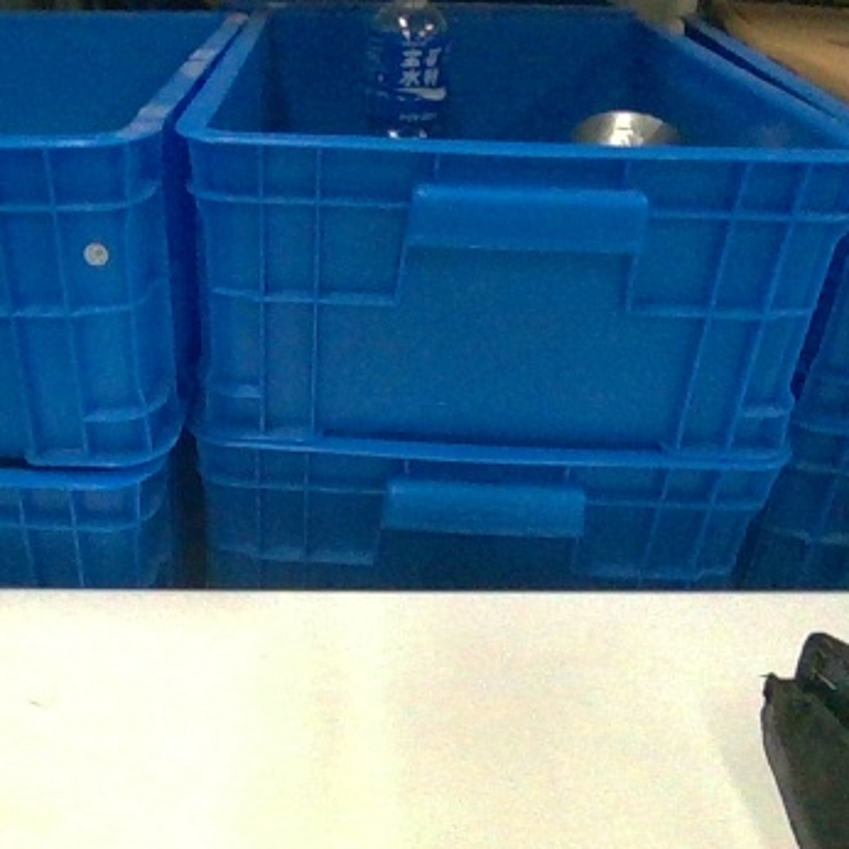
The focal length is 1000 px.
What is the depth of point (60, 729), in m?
0.418
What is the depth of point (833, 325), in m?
0.519
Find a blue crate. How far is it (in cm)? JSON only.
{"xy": [501, 283], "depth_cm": 46.5}
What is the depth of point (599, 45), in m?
0.790
